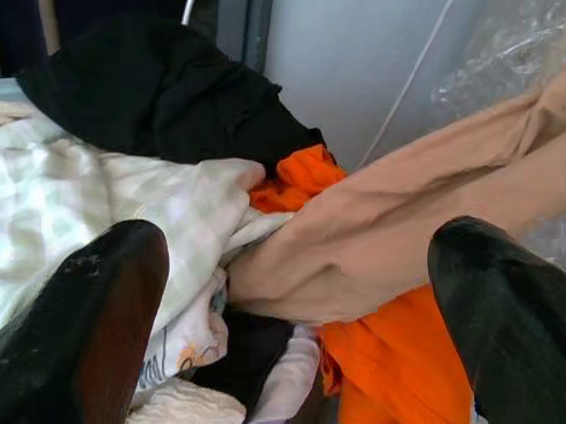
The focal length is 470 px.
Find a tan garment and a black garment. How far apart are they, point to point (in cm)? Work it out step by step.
Tan garment: pixel (516, 163), depth: about 22.1 cm
Black garment: pixel (141, 87), depth: about 37.6 cm
Difference across the image: about 23.5 cm
Depth difference = 37.6 - 22.1 = 15.5 cm
Distance = sqrt(difference across the image^2 + depth difference^2) = sqrt(23.5^2 + 15.5^2) = 28.2 cm
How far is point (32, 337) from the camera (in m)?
0.060
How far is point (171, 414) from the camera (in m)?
0.258
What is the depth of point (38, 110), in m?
0.398
